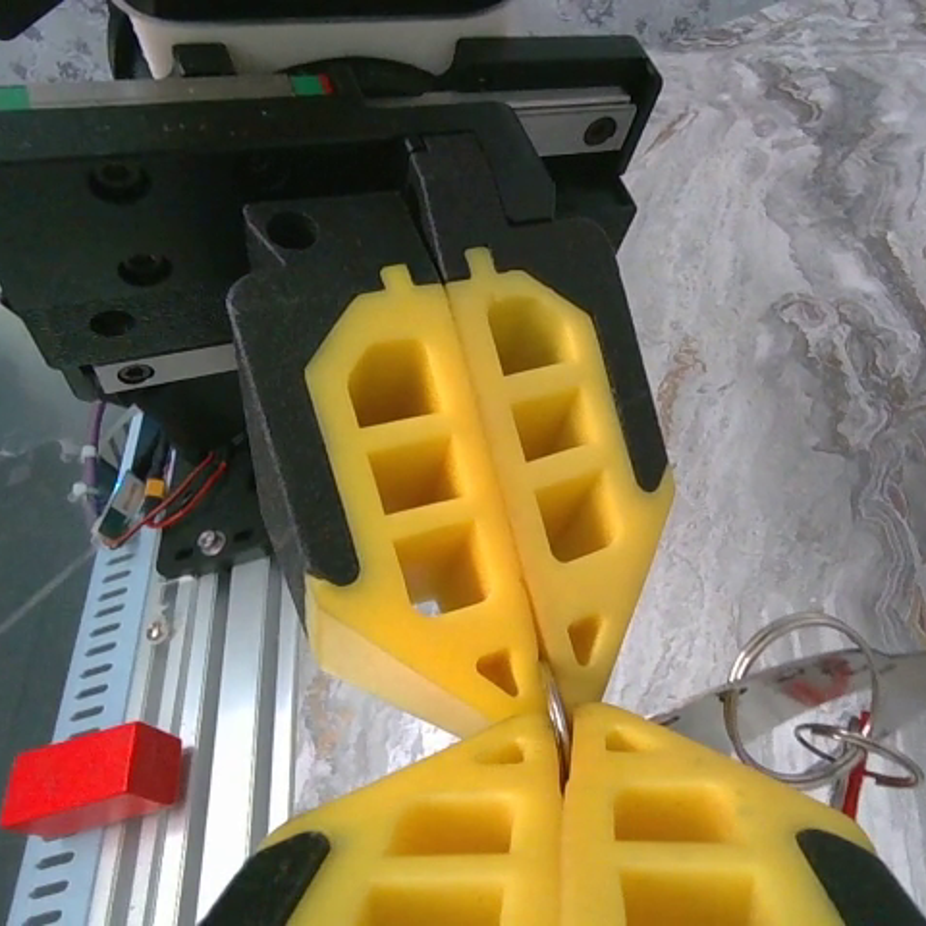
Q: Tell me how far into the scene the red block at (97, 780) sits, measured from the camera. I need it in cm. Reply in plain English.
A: It's 30.0 cm away.
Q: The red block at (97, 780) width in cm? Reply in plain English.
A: Probably around 3.8 cm.
